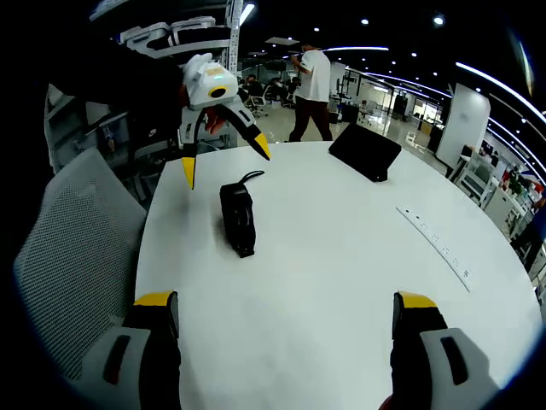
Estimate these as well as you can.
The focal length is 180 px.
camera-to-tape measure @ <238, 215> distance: 250 mm
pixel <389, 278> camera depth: 243 mm
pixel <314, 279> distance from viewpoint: 246 mm
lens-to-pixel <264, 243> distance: 295 mm
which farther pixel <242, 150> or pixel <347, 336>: Pixel <242, 150>
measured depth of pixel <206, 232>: 303 mm
